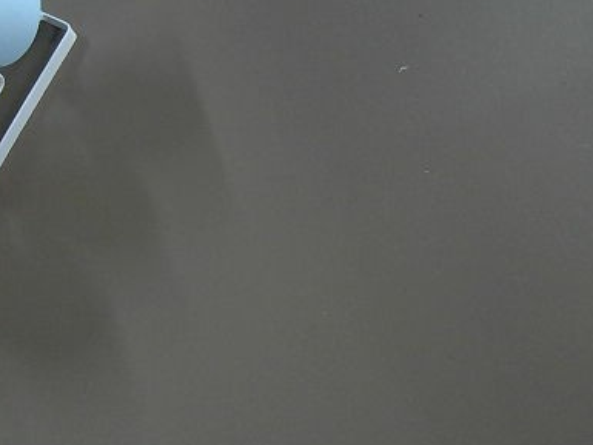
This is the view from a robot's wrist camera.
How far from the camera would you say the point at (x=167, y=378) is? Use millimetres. 458
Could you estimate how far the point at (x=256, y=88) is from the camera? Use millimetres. 502
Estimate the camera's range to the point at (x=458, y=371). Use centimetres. 45.3
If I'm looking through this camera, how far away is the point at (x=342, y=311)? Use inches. 18.3
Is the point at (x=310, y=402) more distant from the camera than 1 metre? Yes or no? no
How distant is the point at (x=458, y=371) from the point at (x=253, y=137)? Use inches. 8.0
